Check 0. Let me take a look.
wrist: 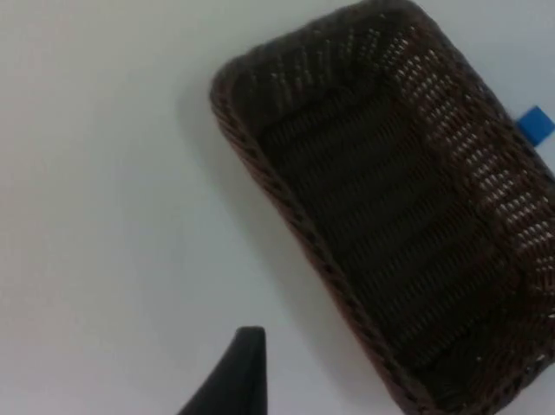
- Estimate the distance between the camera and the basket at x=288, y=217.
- I'd estimate 0.361 m.
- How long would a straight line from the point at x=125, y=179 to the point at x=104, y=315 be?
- My estimate is 0.105 m.
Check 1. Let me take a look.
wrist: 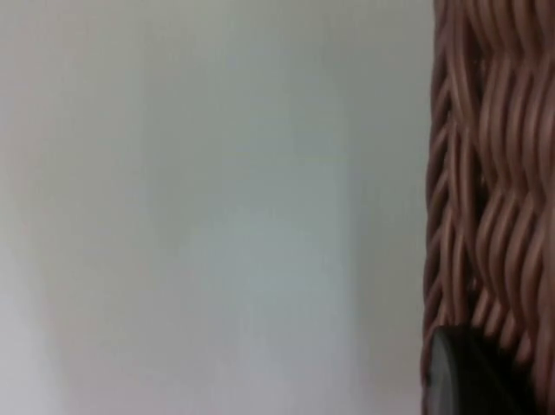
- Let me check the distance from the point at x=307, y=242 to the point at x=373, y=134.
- Roughly 0.064 m in a straight line.
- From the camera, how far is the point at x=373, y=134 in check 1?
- It's about 0.268 m away.
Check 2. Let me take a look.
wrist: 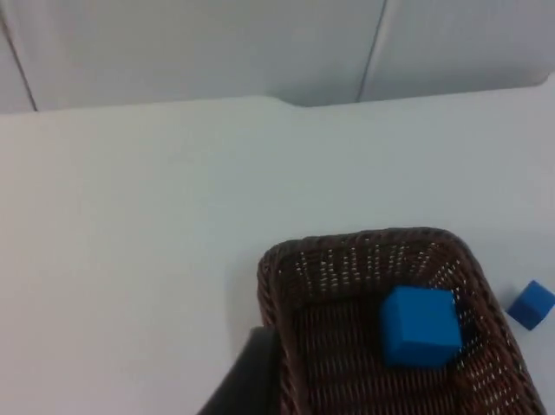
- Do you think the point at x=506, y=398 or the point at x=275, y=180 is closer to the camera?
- The point at x=506, y=398, by the look of it.
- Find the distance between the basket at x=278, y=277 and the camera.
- Approximately 0.460 m.
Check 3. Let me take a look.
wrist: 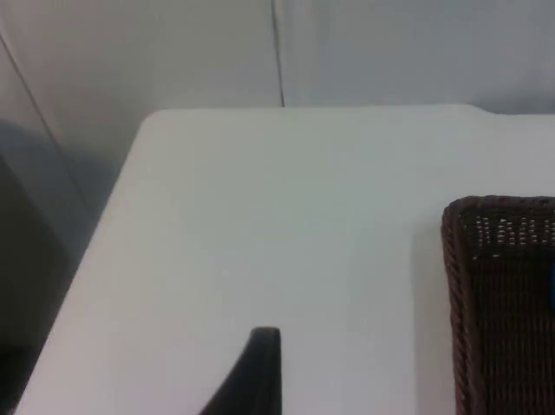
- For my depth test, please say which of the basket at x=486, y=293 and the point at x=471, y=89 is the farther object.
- That would be the point at x=471, y=89.
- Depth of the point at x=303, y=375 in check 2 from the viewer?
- The camera is 0.465 m from the point at x=303, y=375 in check 2.
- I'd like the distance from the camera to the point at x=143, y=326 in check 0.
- 0.379 m.
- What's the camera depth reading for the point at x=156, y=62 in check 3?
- Estimated at 0.802 m.
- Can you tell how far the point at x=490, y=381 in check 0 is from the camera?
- Close to 0.356 m.
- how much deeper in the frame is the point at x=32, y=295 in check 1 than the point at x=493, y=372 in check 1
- 0.089 m farther.
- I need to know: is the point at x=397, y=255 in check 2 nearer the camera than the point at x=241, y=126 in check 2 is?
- yep
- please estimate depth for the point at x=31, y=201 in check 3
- Somewhere near 1.068 m.
